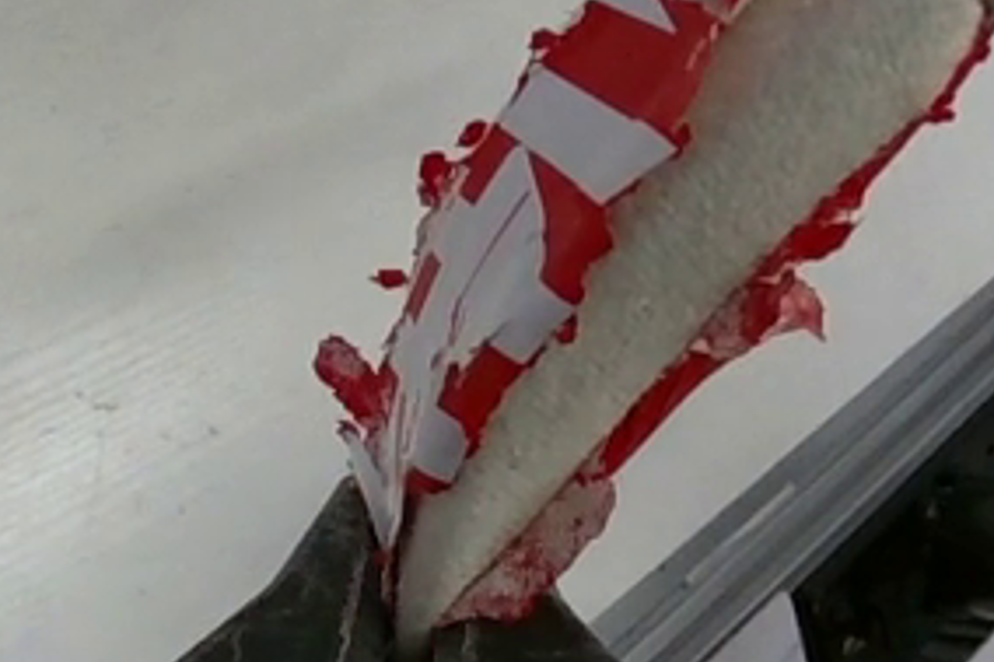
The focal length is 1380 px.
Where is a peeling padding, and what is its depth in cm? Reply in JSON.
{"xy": [691, 145], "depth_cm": 8.6}
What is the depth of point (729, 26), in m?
0.085
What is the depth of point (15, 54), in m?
0.344
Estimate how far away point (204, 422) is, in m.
0.384
